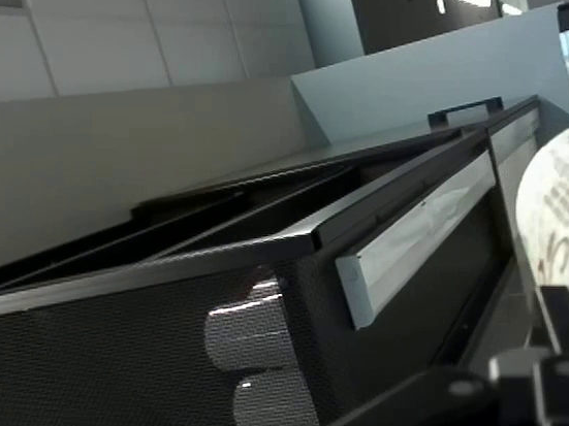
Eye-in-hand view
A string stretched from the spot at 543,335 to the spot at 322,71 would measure 2.985 metres.
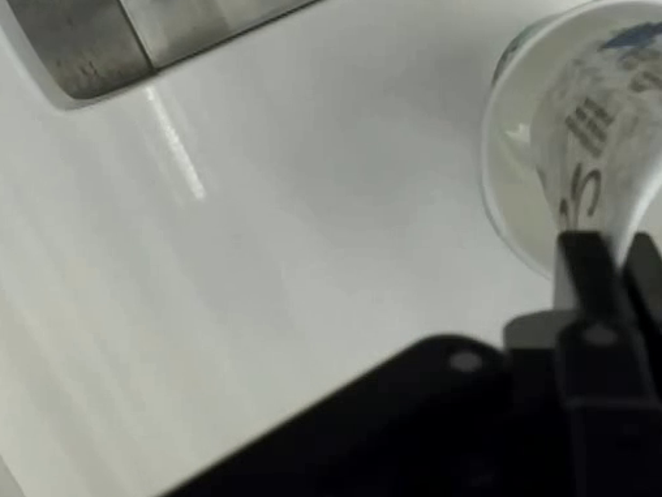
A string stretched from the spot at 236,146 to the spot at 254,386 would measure 0.108 metres.
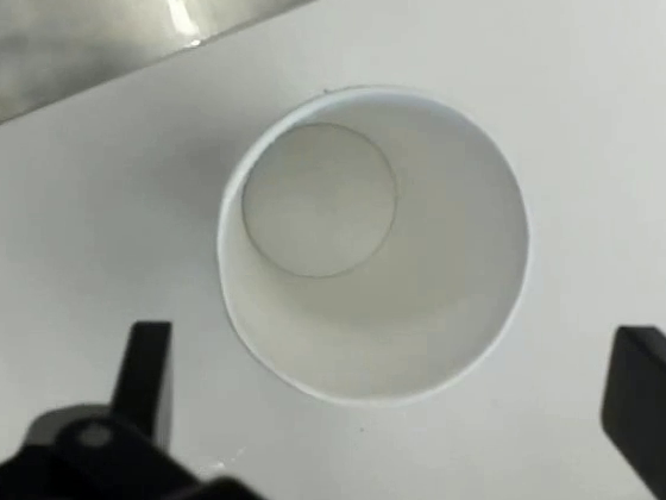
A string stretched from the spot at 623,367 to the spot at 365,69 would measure 0.229 metres.
